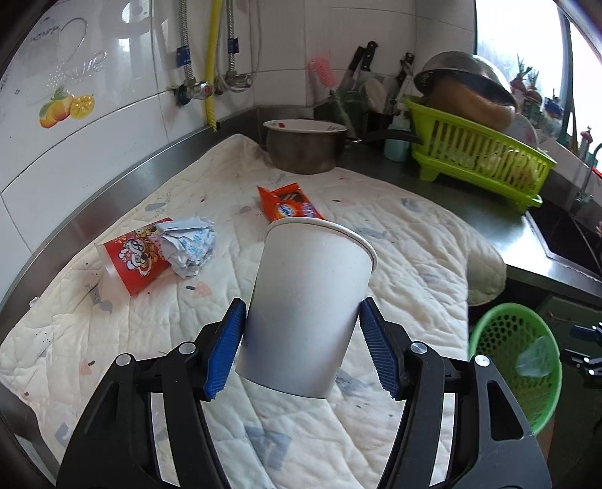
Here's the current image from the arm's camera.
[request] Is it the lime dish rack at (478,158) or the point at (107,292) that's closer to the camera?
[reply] The point at (107,292).
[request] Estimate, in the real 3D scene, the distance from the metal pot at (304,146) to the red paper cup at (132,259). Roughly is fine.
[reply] 361 millimeters.
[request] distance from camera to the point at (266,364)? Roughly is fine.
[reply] 92 millimeters.
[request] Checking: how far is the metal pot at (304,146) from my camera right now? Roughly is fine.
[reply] 431 millimeters.
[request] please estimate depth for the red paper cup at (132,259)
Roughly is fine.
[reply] 218 millimeters.
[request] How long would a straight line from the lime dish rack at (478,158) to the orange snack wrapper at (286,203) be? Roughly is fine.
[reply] 443 millimeters.
